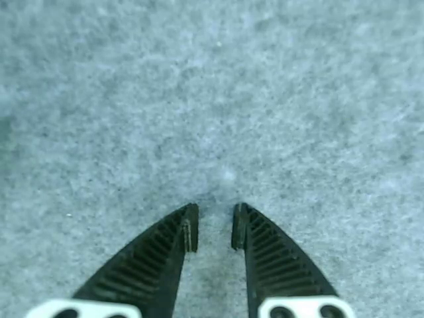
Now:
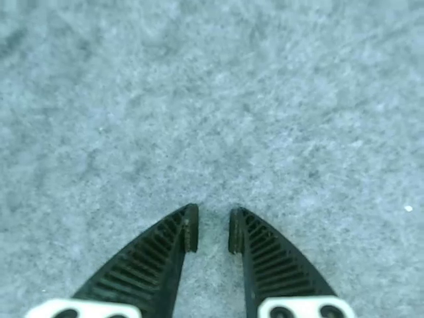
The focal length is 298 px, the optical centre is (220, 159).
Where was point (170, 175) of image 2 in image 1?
[264, 120]
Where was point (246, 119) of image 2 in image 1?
[370, 82]
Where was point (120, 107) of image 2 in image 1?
[241, 28]
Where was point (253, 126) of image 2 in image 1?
[372, 91]
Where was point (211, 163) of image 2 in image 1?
[312, 119]
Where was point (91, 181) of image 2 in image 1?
[173, 103]
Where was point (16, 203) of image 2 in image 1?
[71, 106]
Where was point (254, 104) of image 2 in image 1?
[385, 68]
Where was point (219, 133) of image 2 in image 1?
[336, 89]
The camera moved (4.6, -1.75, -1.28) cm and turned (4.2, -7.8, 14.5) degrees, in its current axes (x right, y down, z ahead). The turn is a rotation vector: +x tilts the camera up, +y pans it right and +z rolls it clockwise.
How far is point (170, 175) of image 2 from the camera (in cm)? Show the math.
In image 1: (264, 120)
Lens distortion: small
Without the rotation = (264, 120) rotated by (-4.2, 7.8, -14.5) degrees = (297, 126)
Parallax in x = 297 - 170 = 127 px
Pixels from centre = 297 - 220 = 77 px
Depth = (focal length * move right - pixels from centre * move ahead) / parallax = (298 * 4.6 - 77 * (-1.28)) / 127 = (1370.8 - (-98.56)) / 127 = 1469.36 / 127 = 11.6 cm
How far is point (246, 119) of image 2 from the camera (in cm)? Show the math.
In image 1: (370, 82)
Lens distortion: small
Without the rotation = (370, 82) rotated by (-4.2, 7.8, -14.5) degrees = (397, 58)
Parallax in x = 397 - 246 = 151 px
Pixels from centre = 397 - 220 = 177 px
Depth = (focal length * move right - pixels from centre * move ahead) / parallax = (298 * 4.6 - 177 * (-1.28)) / 151 = (1370.8 - (-226.56)) / 151 = 1597.36 / 151 = 10.6 cm
